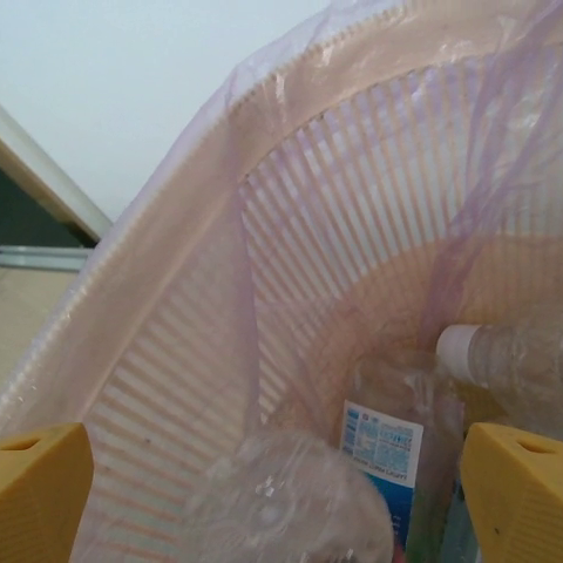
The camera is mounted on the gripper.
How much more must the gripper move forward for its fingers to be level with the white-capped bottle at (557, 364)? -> approx. 9.1 centimeters
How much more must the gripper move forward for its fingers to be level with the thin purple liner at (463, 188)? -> approx. 11.2 centimeters
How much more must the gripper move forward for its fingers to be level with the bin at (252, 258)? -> approx. 8.2 centimeters
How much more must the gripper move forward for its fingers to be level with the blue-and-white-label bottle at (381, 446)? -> approx. 8.6 centimeters
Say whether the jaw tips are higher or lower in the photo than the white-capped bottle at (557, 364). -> lower
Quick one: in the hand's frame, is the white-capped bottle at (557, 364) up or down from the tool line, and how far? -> 4.8 centimeters down
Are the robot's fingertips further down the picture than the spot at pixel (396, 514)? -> no
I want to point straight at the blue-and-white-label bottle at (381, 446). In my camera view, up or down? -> down
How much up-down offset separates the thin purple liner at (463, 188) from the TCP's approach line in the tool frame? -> 2.2 centimeters up
